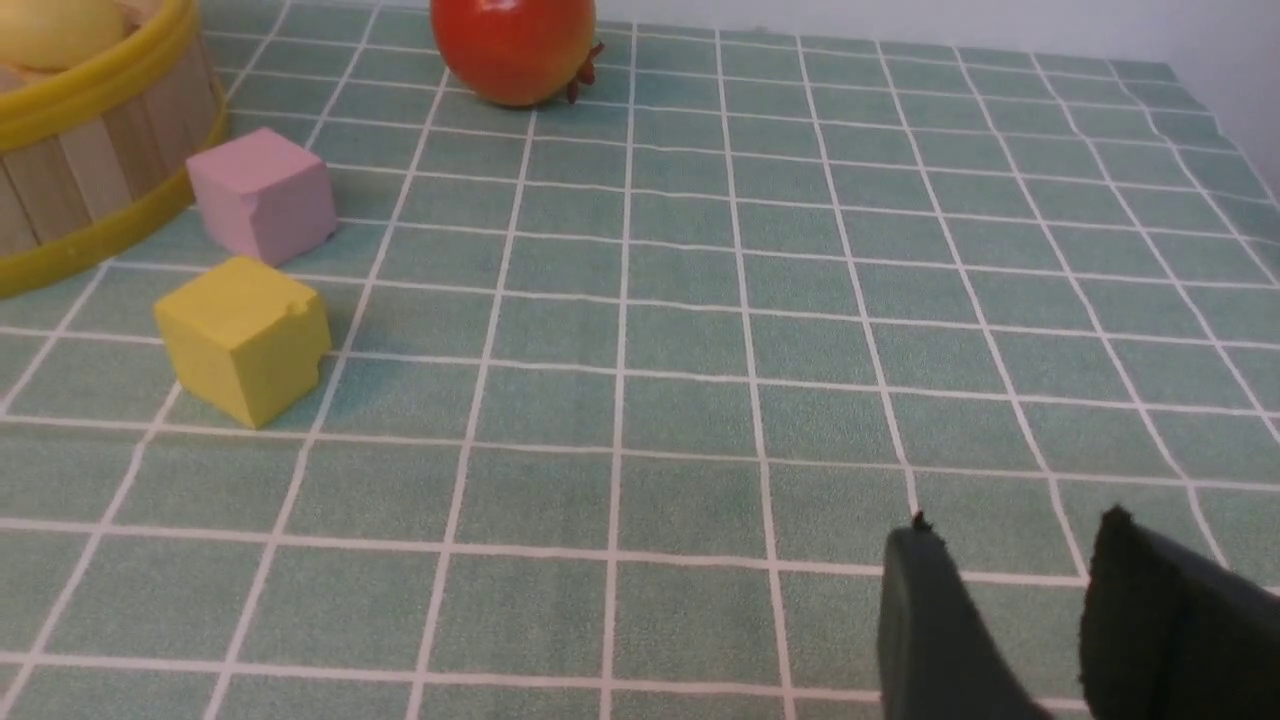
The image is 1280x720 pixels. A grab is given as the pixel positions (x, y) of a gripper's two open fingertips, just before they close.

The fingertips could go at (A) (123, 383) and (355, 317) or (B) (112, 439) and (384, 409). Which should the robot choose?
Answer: A

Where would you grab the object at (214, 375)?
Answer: [[149, 347], [358, 386]]

